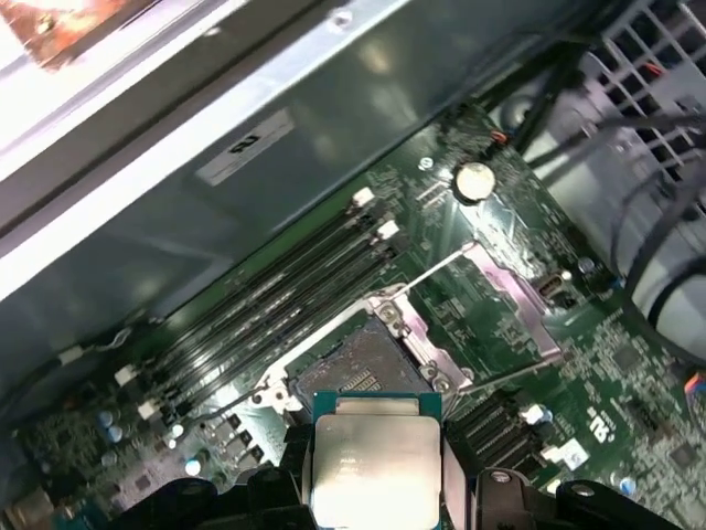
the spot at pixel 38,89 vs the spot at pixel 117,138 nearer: The spot at pixel 117,138
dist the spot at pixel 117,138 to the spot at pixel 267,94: 1 in
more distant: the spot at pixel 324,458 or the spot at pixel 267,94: The spot at pixel 324,458
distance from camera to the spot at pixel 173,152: 3 in
